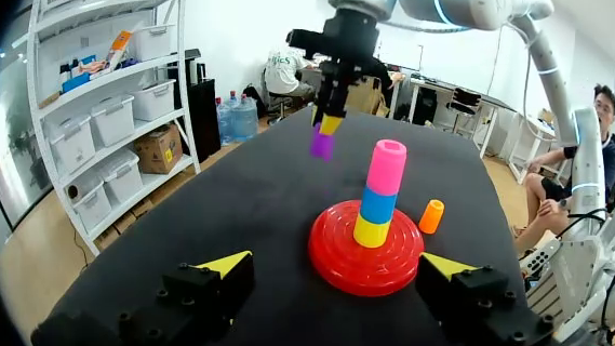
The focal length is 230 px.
**Question:** how wide would u say the pink cylinder at (387, 162) is
[A] 3.5 centimetres
[B] 36.0 centimetres
[C] 16.6 centimetres
[D] 7.7 centimetres
**Answer:** A

